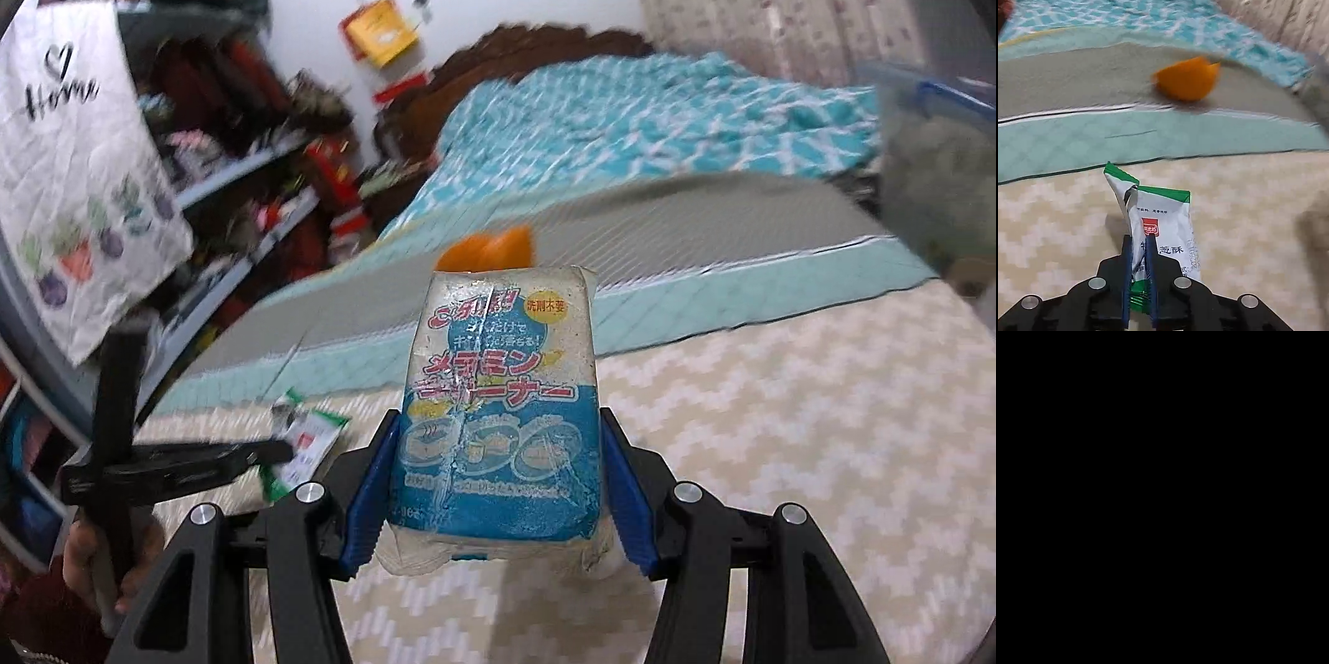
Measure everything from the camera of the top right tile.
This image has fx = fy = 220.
Q1. How far are the teal quilted strip @ (1039, 151) and pixel (1049, 213) from each other? Reply in plain English.
A1. I get 6.6 cm.

Q2. How far are pixel (1208, 30) and pixel (1240, 229) from each other? Reply in plain English.
A2. I get 88.9 cm.

Q3. How far are pixel (1159, 272) and pixel (1059, 233) from each other? Reply in plain English.
A3. I get 9.0 cm.

Q4. How far are pixel (1006, 73) and pixel (1289, 68) from each other? Reply in plain English.
A4. I get 100.8 cm.

Q5. Estimate how far from the lens pixel (1059, 233) is. Reply in plain English.
A5. About 13.4 cm.

Q6. Relative to the teal quilted strip @ (1039, 151), how far back does pixel (1006, 73) sit? Reply in plain English.
A6. Pixel (1006, 73) sits 8.0 cm further back.

